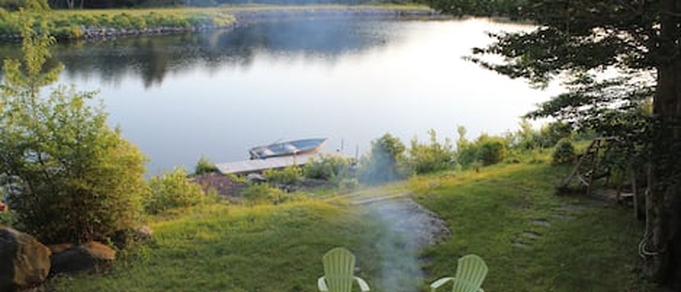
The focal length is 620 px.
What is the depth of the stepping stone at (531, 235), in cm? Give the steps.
Edges: (520, 233), (541, 236)
Actual size ~ 18.8 cm
Size in the image = sqrt((541 - 520)**2 + (236 - 233)**2) = 21 px
Distance = focal length * actual size / size in the image = 620 * 18.8 / 21 = 555.0 cm
